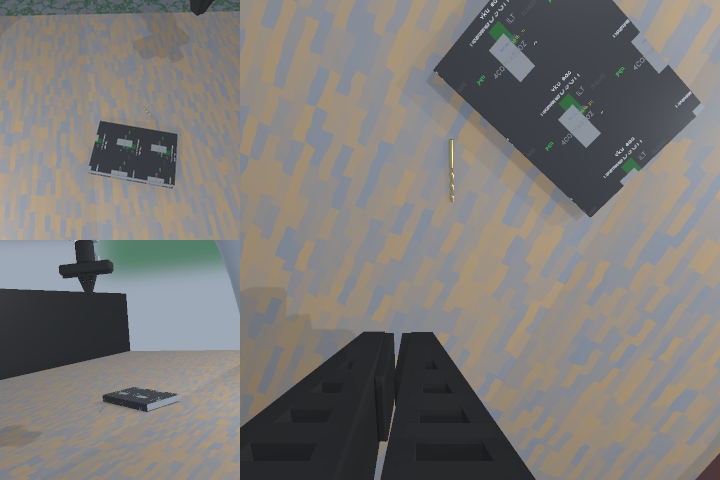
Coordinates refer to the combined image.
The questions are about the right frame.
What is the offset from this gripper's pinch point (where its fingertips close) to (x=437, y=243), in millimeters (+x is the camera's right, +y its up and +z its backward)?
(-23, 22, -312)

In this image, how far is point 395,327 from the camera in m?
0.431

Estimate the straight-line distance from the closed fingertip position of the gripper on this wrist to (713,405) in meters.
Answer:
0.515

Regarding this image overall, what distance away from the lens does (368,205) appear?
1.258 feet

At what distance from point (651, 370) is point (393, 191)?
1.080 feet

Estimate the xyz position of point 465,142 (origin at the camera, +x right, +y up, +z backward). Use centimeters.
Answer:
(-1.3, 8.3, -37.0)

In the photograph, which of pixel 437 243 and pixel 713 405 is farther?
pixel 713 405

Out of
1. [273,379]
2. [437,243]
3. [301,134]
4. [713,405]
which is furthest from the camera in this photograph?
[713,405]

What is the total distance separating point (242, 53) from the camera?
1.088ft

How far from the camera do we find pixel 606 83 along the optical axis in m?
0.342

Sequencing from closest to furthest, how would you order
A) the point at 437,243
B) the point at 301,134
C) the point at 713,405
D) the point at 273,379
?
the point at 301,134 → the point at 437,243 → the point at 273,379 → the point at 713,405

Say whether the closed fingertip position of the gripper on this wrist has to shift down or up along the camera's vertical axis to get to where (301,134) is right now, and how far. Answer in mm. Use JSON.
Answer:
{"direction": "up", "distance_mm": 114}

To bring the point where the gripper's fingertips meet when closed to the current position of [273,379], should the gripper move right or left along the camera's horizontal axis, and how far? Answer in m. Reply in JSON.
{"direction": "left", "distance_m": 0.199}

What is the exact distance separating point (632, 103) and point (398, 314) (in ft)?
0.924

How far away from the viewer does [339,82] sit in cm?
34.5

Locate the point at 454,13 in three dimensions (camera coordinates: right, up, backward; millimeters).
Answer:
(-20, 175, -334)

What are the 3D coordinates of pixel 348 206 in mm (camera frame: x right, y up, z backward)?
(-118, 30, -382)

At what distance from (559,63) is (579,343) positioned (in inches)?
10.71

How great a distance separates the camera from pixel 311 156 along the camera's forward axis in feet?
1.195

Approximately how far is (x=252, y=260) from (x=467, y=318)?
0.212 m

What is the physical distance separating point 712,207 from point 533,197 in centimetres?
16.6

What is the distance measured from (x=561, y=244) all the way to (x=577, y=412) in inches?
8.02

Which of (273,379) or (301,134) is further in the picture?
(273,379)

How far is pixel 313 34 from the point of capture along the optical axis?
0.331m

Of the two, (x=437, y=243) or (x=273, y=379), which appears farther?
(x=273, y=379)

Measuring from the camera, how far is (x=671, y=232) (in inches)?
16.31

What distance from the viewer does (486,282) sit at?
42.0 cm
